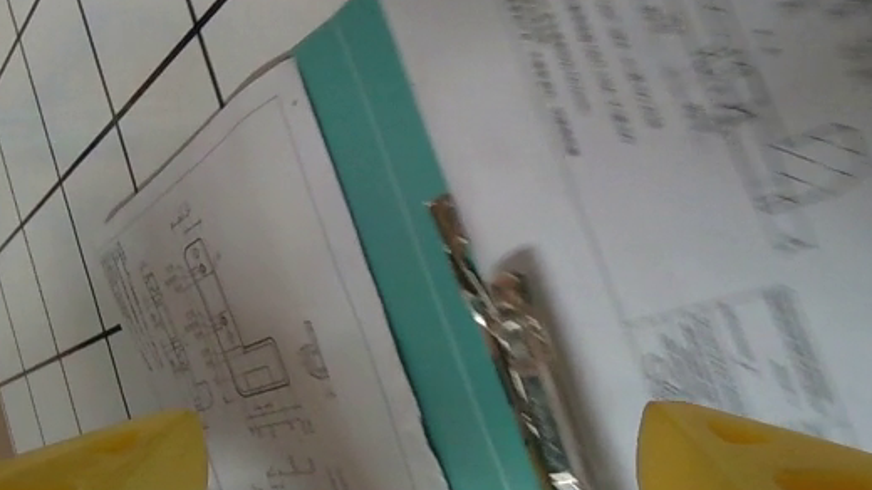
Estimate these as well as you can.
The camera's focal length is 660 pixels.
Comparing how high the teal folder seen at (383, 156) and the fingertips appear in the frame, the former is higher.
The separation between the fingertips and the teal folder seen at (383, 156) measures 0.126 metres.
